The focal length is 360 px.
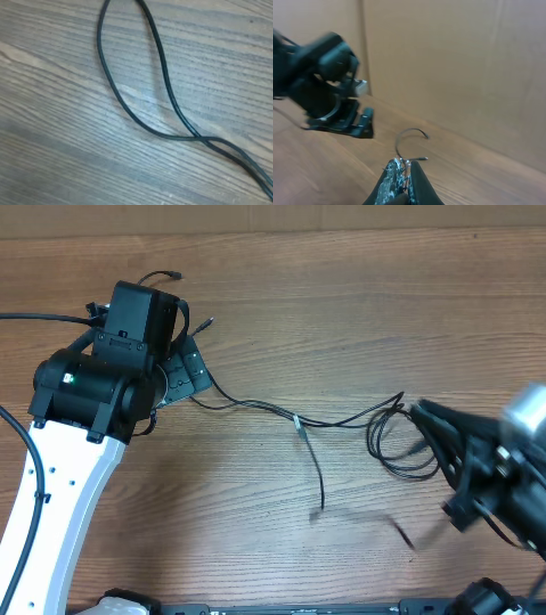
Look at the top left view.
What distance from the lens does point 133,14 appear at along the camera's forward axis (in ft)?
1.206

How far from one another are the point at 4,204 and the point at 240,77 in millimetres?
264

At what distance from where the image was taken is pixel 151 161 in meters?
0.361

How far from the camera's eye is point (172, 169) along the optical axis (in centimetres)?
36.4

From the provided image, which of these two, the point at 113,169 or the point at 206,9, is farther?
the point at 206,9

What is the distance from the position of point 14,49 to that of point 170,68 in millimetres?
154

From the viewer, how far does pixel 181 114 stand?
36.7 centimetres

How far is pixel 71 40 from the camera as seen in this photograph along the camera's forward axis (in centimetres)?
35.5

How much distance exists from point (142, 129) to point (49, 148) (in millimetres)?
92

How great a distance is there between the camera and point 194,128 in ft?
1.213

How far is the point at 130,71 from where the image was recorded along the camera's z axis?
0.363 m

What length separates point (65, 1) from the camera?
0.357 m

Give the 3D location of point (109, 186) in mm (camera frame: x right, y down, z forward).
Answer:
(-27, 82, 352)

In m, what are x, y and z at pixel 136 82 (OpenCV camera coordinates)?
(-0.001, -0.020, 0.363)

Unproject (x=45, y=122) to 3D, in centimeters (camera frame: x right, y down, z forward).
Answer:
(-8.9, 1.9, 34.5)

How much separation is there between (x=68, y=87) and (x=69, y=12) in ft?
0.244

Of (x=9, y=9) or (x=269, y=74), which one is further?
(x=269, y=74)

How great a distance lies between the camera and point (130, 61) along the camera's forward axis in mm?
364

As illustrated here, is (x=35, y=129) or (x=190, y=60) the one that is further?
(x=190, y=60)

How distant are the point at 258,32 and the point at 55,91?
21.7cm

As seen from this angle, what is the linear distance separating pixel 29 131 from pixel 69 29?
0.351ft
